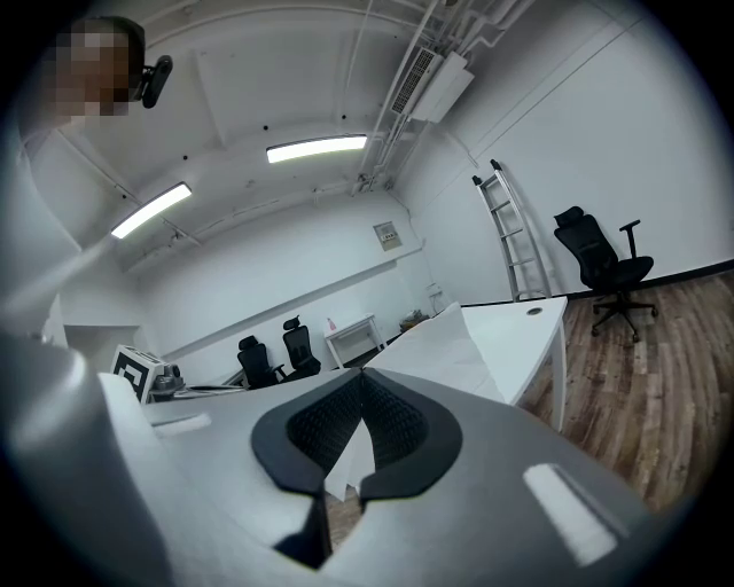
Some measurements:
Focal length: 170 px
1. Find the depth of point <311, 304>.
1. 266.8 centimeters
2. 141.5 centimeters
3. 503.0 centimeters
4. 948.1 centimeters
1
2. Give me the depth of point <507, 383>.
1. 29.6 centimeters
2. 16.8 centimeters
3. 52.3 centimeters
1
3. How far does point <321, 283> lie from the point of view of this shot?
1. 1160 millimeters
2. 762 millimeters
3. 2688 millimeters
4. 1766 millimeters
3
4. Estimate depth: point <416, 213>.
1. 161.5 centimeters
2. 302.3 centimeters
2
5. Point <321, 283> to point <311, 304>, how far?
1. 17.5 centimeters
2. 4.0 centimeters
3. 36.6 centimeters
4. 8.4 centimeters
3
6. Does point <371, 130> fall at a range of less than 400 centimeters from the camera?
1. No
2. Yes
2
